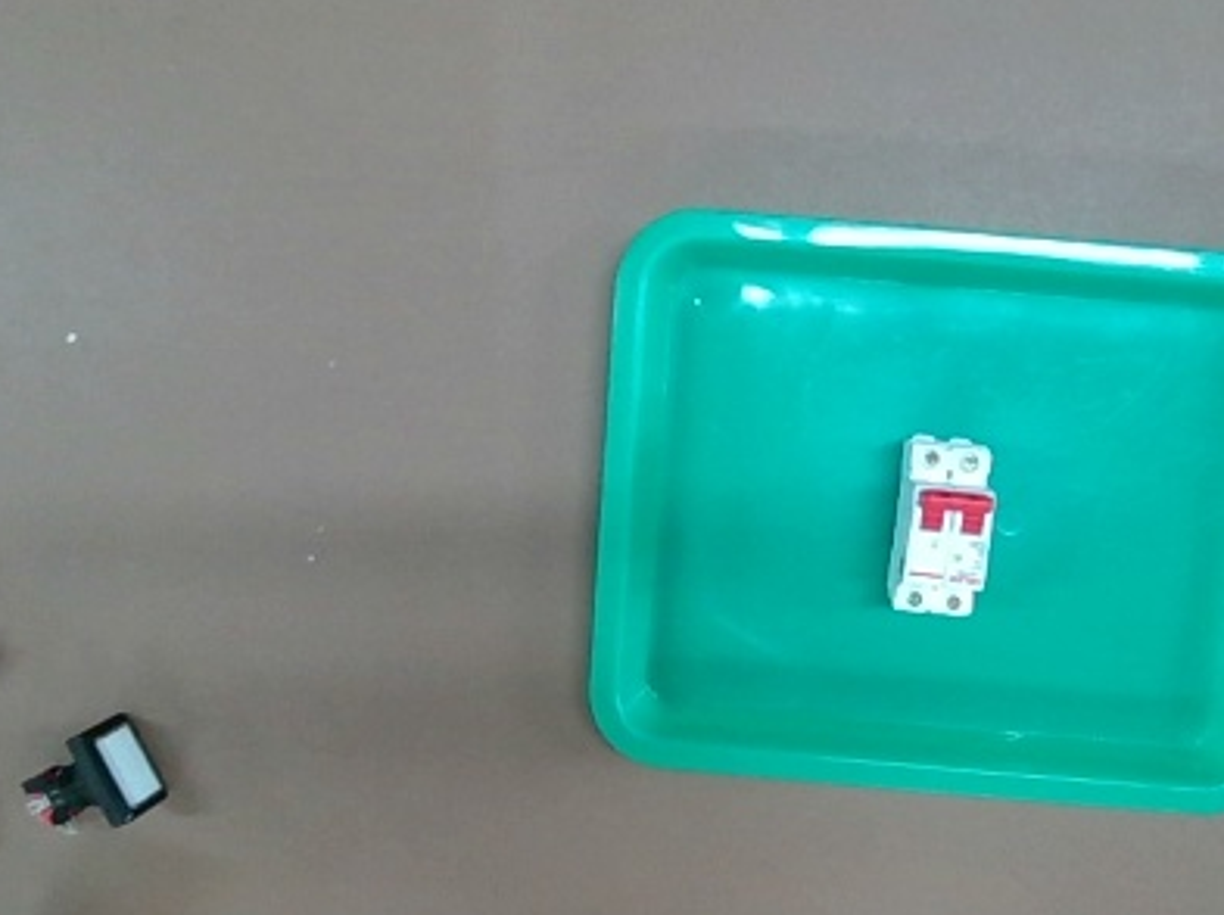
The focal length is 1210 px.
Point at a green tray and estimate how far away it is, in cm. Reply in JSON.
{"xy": [1150, 393], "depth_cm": 57.2}
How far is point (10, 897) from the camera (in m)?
0.634
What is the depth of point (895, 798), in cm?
60.7
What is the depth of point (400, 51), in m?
0.562
